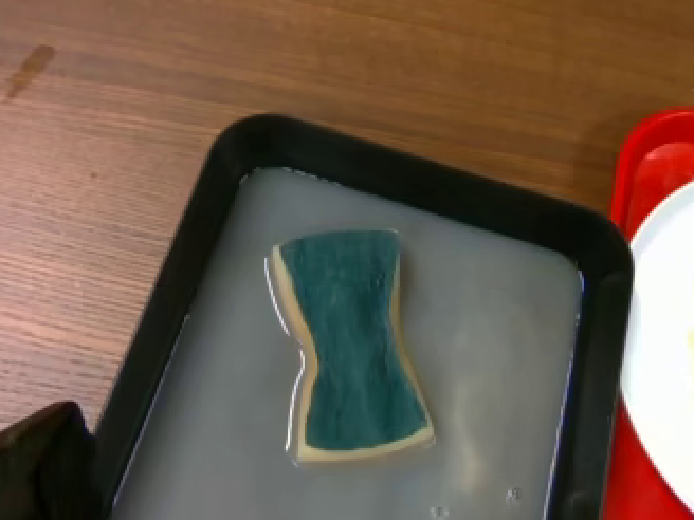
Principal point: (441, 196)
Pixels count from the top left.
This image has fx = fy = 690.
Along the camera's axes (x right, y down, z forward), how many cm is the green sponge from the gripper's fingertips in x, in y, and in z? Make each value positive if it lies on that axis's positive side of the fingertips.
(-2.9, 5.3, 17.0)
